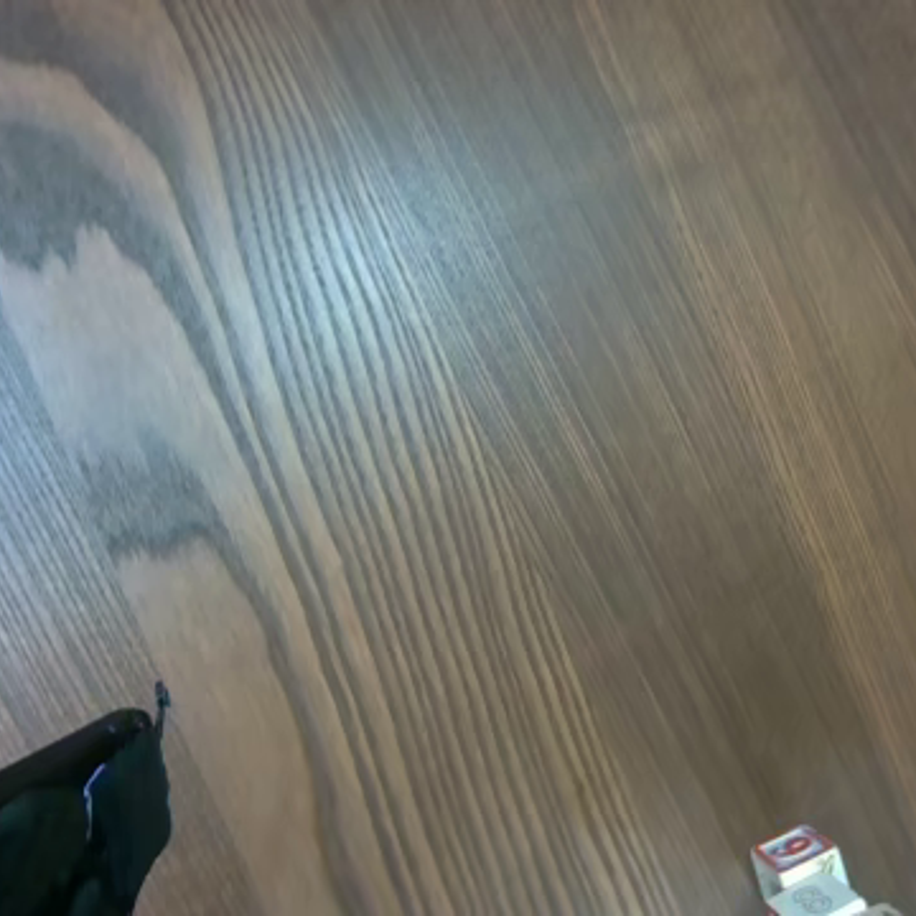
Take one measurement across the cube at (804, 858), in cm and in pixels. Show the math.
Actual size: about 3.7 cm
Edges: (753, 868), (836, 852)
Apparent size = sqrt((836 - 753)^2 + (868 - 852)^2) = 85 px
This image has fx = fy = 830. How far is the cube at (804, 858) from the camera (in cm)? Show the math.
Depth = focal length * actual size / apparent size = 830 * 3.7 / 85 = 36.1 cm
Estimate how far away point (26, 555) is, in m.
0.306
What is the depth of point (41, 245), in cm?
31.5
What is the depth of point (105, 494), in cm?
31.4
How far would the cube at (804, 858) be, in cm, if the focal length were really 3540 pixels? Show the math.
Depth = focal length * actual size / apparent size = 3540 * 3.7 / 85 = 154.1 cm
